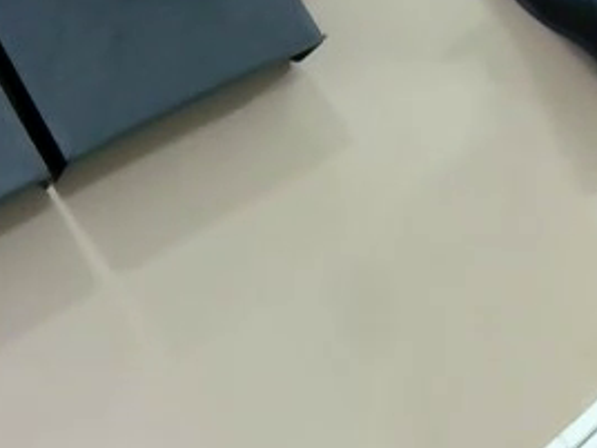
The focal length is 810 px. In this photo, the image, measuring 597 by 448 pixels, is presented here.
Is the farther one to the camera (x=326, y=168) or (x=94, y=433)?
(x=326, y=168)

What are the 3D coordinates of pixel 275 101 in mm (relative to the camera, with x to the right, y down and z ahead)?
(-18, -96, 631)

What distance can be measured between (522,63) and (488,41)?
3.6 centimetres

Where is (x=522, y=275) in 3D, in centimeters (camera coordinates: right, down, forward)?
(17.6, 3.8, 62.0)

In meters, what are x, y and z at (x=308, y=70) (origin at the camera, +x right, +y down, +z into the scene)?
(0.009, -0.125, 0.650)

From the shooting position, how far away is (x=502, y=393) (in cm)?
57.4

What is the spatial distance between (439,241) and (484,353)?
0.091 m

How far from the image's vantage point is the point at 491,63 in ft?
2.304

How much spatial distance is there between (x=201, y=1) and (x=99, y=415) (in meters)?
0.295

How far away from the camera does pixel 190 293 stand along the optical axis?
55.0 centimetres

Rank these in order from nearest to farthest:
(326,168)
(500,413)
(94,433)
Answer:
(94,433) → (500,413) → (326,168)

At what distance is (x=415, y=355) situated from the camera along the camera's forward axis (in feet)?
1.870

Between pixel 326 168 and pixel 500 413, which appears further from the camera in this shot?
pixel 326 168

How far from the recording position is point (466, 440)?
553 millimetres

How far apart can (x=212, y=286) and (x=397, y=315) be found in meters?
0.135

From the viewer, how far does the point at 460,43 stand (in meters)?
0.703

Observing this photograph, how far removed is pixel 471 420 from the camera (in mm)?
560

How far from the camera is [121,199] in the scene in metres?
0.567

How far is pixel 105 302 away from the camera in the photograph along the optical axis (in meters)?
0.534

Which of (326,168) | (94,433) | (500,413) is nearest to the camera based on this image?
(94,433)

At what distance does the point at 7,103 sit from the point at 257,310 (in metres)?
0.219

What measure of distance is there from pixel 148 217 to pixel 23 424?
0.555 feet
